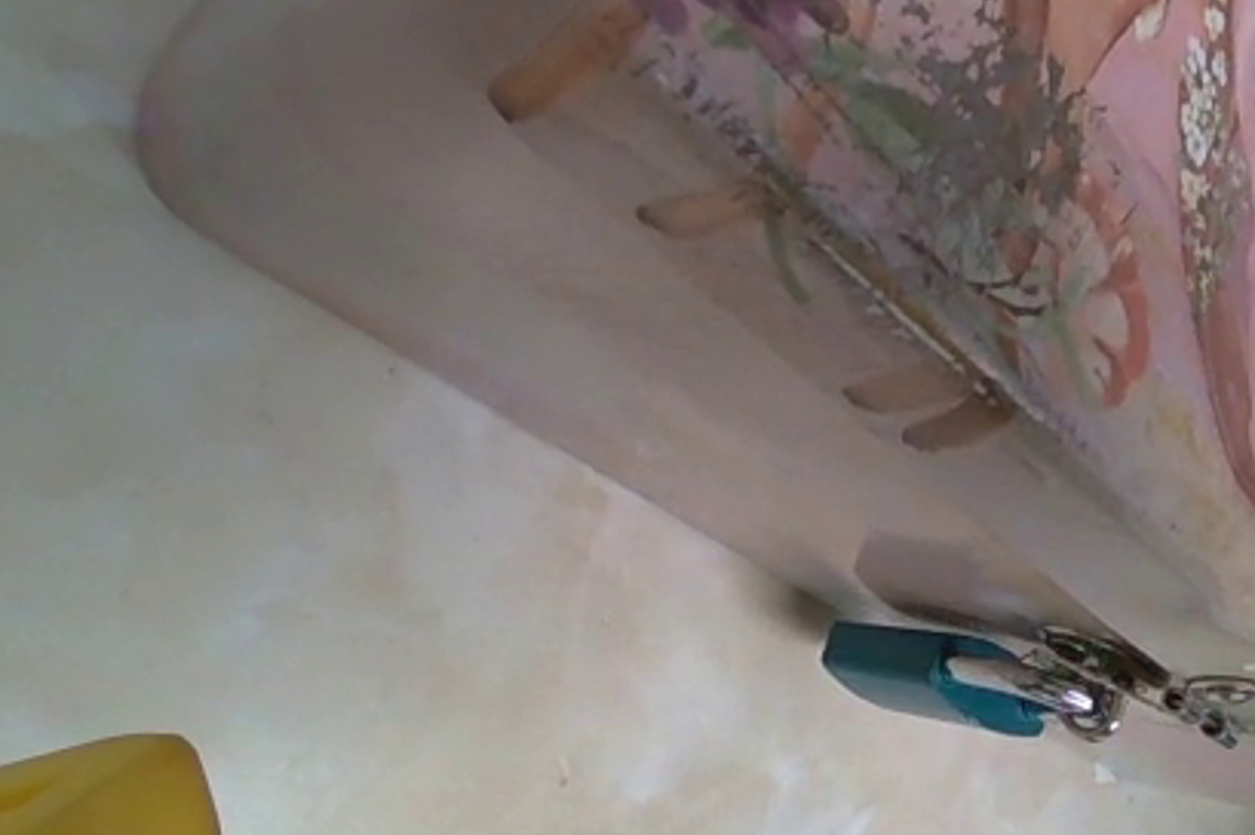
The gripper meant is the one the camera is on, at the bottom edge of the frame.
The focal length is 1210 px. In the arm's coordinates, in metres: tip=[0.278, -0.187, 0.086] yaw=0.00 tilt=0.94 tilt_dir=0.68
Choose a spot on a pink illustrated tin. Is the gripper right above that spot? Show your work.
Pink illustrated tin: at (1161, 81)
Spot straight below the gripper: (363, 682)
Gap right in the image ~ 0.032 m
Gap up in the image ~ 0.062 m
Image right, in the arm's axes = (cos(yaw), sin(yaw)) = (cos(0.00), sin(0.00)) = (1.000, 0.000)
Image up, in the arm's axes = (-sin(yaw), cos(yaw)) = (0.000, 1.000)
Move = gap right * image right + gap up * image up = 0.032 * (1.000, 0.000) + 0.062 * (0.000, 1.000) = (0.032, 0.062) m
Target = tip + move = (0.278, -0.187) + (0.032, 0.062) = (0.310, -0.125) m
Length of the move = sqrt(0.032**2 + 0.062**2) = 0.070 m
Lined up (within 0.02 m)? 0.070 >= 0.02, so no
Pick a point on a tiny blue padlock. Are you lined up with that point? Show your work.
Tiny blue padlock: at (925, 676)
Spot straight below the gripper: (363, 682)
Gap right in the image ~ 0.065 m
Gap up in the image ~ -0.003 m
Image right, in the arm's axes = (cos(yaw), sin(yaw)) = (cos(0.00), sin(0.00)) = (1.000, 0.000)
Image up, in the arm's axes = (-sin(yaw), cos(yaw)) = (0.000, 1.000)
Move = gap right * image right + gap up * image up = 0.065 * (1.000, 0.000) + (-0.003) * (0.000, 1.000) = (0.065, -0.003) m
Target = tip + move = (0.278, -0.187) + (0.065, -0.003) = (0.343, -0.190) m
Length of the move = sqrt(0.065**2 + (-0.003)**2) = 0.065 m
Lined up (within 0.02 m)? 0.065 >= 0.02, so no
